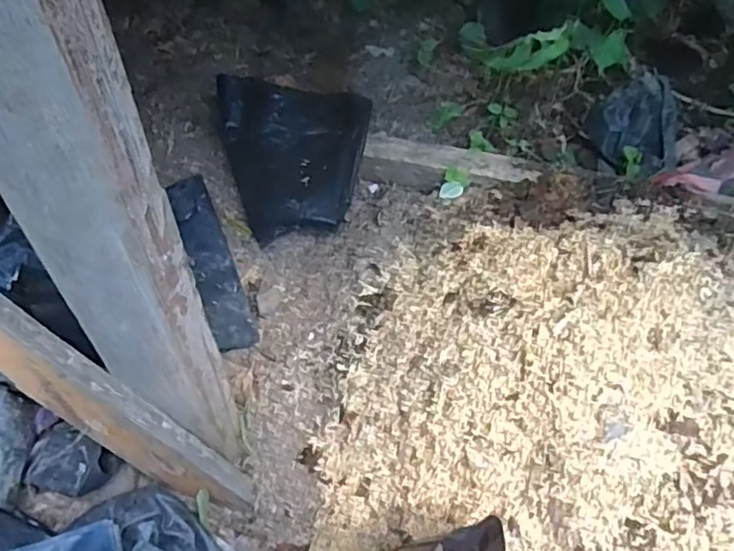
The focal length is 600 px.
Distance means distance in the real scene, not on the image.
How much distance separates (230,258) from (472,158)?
0.374 m

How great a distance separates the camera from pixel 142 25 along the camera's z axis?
44.70 inches

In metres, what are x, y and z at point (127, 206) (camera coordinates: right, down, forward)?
(-0.145, -0.042, 0.353)

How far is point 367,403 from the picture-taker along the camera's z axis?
0.659m

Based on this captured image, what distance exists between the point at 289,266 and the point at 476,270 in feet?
0.844

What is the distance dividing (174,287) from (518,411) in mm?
318

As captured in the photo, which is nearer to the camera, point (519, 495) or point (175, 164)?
point (519, 495)

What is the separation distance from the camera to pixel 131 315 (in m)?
0.442

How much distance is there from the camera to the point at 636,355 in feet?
1.683

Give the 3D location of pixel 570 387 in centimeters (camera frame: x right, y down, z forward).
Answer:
(17.2, 9.5, 52.1)

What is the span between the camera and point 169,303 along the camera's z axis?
0.427m

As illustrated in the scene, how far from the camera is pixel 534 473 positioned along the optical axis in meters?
0.527

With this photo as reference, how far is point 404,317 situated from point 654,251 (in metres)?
0.255

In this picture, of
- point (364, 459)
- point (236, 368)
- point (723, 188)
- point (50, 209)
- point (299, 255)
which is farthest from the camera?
point (723, 188)

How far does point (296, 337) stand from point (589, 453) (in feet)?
1.128

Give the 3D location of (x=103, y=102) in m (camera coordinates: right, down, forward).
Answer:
(-0.141, -0.093, 0.310)

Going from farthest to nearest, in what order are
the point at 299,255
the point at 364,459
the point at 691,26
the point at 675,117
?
the point at 691,26
the point at 675,117
the point at 299,255
the point at 364,459

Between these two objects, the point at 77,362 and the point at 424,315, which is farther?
the point at 424,315

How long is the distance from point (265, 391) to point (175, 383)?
0.175 meters

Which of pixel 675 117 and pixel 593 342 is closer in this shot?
pixel 593 342

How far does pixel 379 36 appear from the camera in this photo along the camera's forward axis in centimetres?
116.9

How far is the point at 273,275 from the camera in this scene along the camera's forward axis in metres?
0.790

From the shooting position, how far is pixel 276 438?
0.627m
